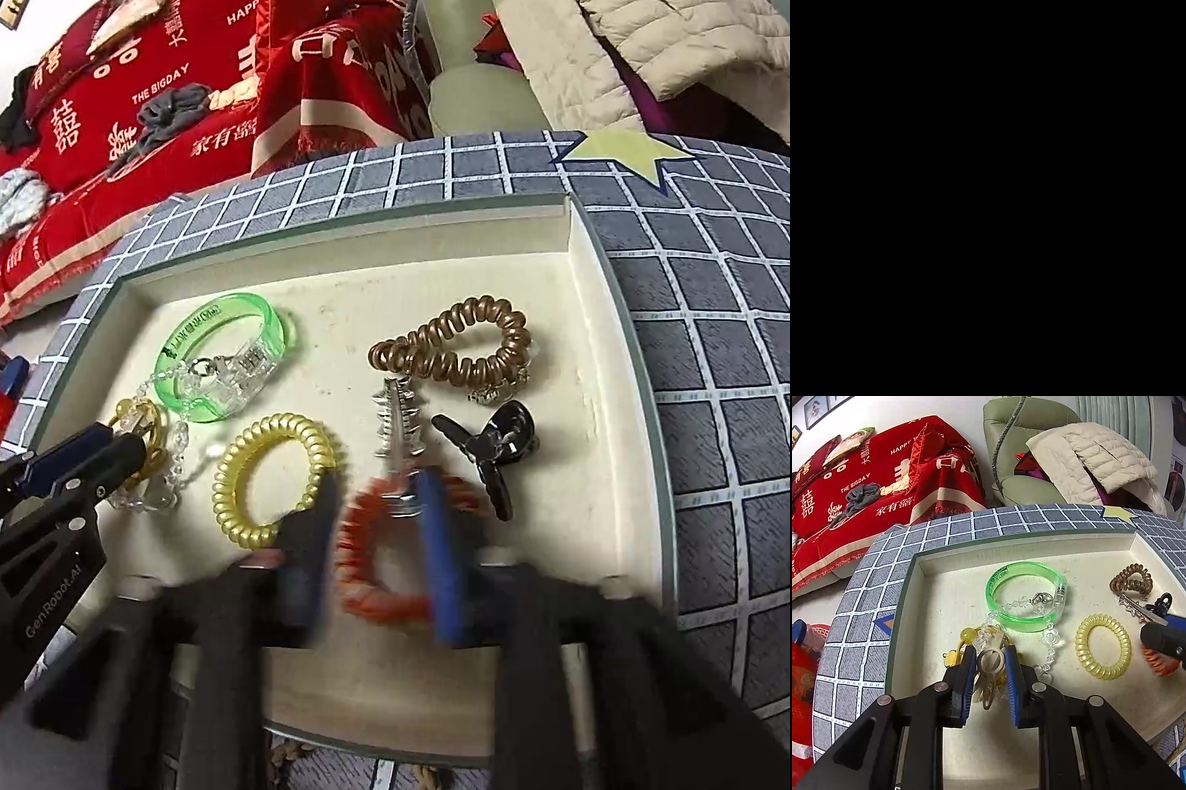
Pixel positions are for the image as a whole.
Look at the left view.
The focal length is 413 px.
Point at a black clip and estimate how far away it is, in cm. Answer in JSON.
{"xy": [495, 449], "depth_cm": 12.6}
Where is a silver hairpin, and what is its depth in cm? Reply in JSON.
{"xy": [398, 429], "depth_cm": 14.6}
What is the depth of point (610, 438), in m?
0.13
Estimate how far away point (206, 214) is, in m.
0.34
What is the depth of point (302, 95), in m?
0.66
